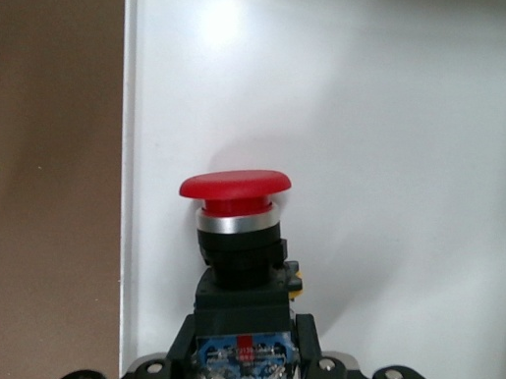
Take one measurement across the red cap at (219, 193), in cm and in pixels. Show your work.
True span: about 3.3 cm
Endpoints: (185, 196), (282, 190)
Span in the image = sqrt((282 - 185)^2 + (196 - 190)^2) = 97 px
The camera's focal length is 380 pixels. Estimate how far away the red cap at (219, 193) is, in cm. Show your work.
Depth = focal length * true span / span in the image = 380 * 3.3 / 97 = 12.9 cm
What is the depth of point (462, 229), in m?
0.17
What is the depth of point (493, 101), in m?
0.16
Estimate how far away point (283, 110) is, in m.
0.15
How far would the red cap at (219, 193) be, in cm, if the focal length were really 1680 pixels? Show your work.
Depth = focal length * true span / span in the image = 1680 * 3.3 / 97 = 57.2 cm
